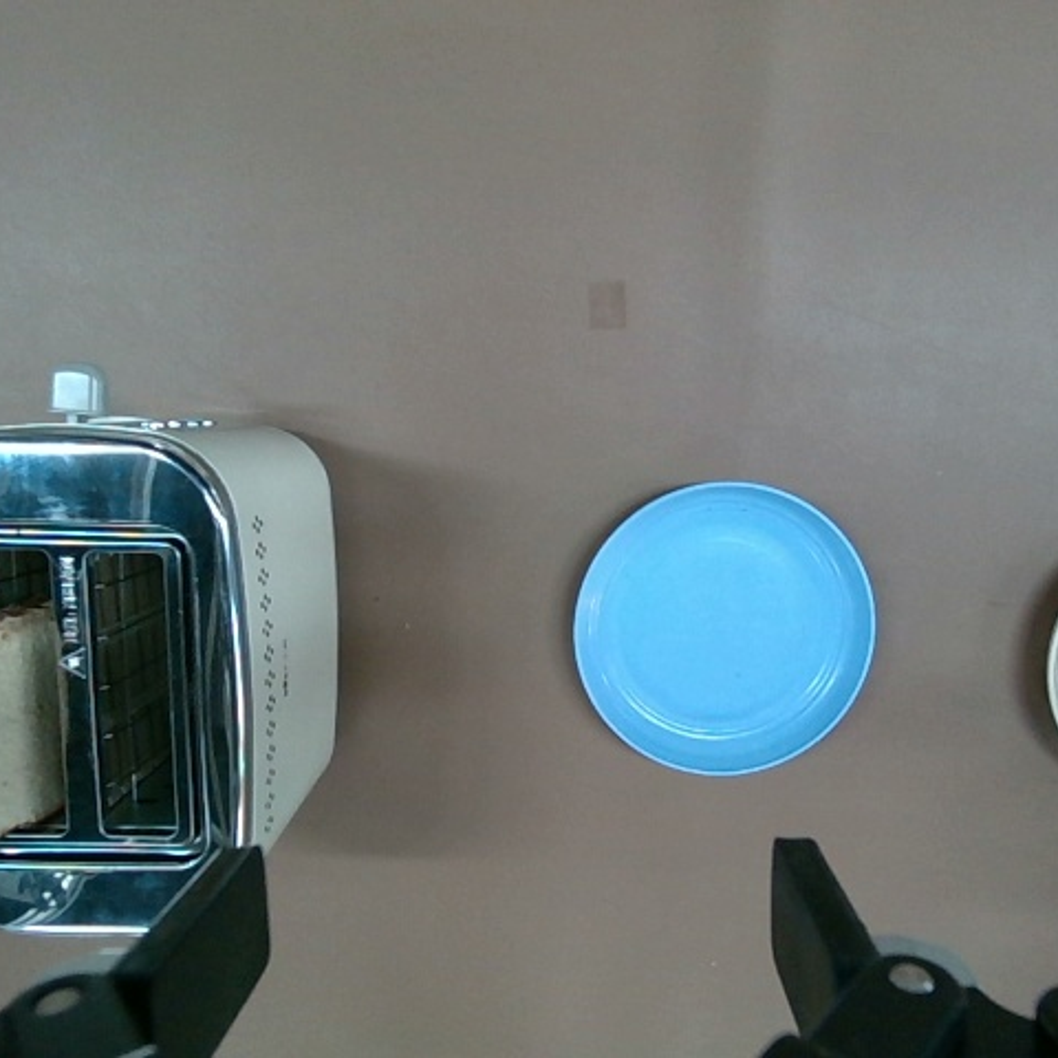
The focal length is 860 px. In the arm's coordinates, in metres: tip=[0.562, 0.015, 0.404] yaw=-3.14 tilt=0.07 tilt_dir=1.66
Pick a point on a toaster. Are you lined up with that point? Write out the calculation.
Toaster: at (173, 538)
Going straight down, the gripper lands at: (561, 532)
Error right in the image ≈ -0.172 m
Error up in the image ≈ 0.028 m
Image right, in the arm's axes = (cos(yaw), sin(yaw)) = (cos(-3.14), sin(-3.14)) = (-1.000, -0.002)
Image up, in the arm's axes = (-sin(yaw), cos(yaw)) = (0.002, -1.000)
Move = error right × image right + error up × image up = -0.172 × (-1.000, -0.002) + 0.028 × (0.002, -1.000) = (0.172, -0.028) m
Target = tip + move = (0.562, 0.015) + (0.172, -0.028) = (0.734, -0.013) m
Length of the move = √(0.172² + (-0.028)²) = 0.174 m
Lined up (within 0.02 m)? 0.174 ≥ 0.02, so no
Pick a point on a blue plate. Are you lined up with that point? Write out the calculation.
Blue plate: at (728, 616)
Going straight down, the gripper lands at: (561, 532)
Error right in the image ≈ 0.111 m
Error up in the image ≈ -0.058 m
Image right, in the arm's axes = (cos(yaw), sin(yaw)) = (cos(-3.14), sin(-3.14)) = (-1.000, -0.002)
Image up, in the arm's axes = (-sin(yaw), cos(yaw)) = (0.002, -1.000)
Move = error right × image right + error up × image up = 0.111 × (-1.000, -0.002) + (-0.058) × (0.002, -1.000) = (-0.111, 0.058) m
Target = tip + move = (0.562, 0.015) + (-0.111, 0.058) = (0.451, 0.073) m
Length of the move = √((-0.111)² + 0.058²) = 0.125 m
Lined up (within 0.02 m)? 0.125 ≥ 0.02, so no
